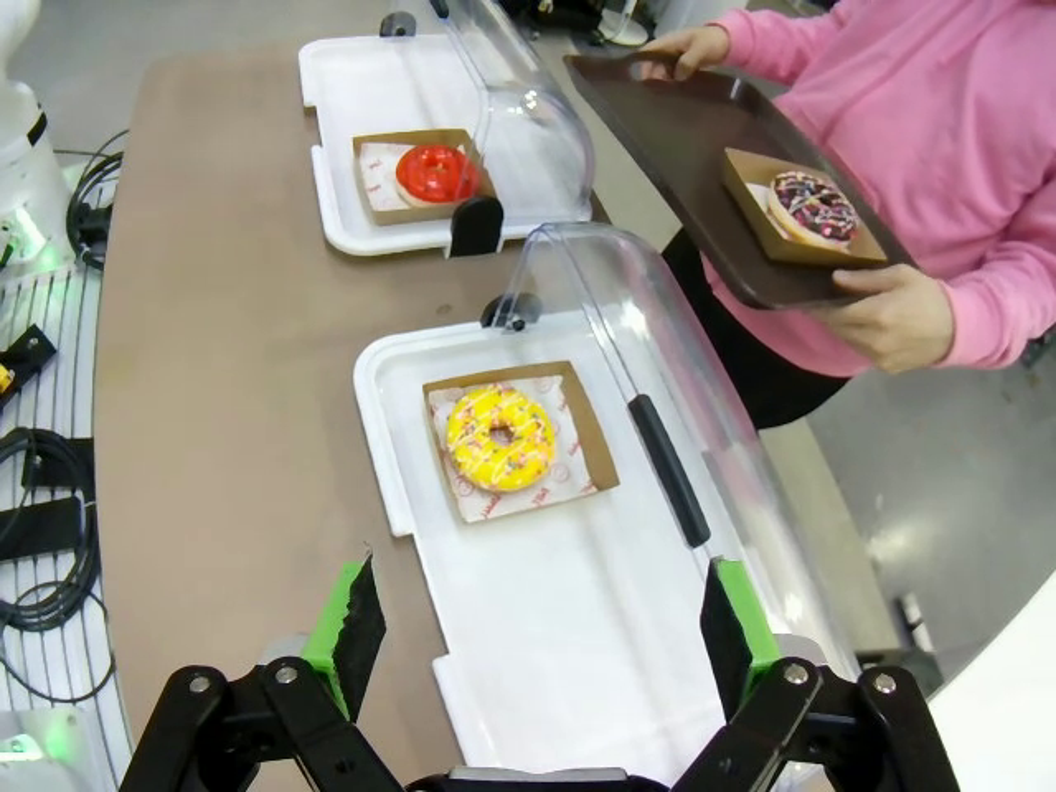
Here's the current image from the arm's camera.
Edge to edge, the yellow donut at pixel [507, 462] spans 9.0cm.
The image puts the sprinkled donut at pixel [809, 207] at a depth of 44.4cm.
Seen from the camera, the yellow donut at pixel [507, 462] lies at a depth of 48.7cm.
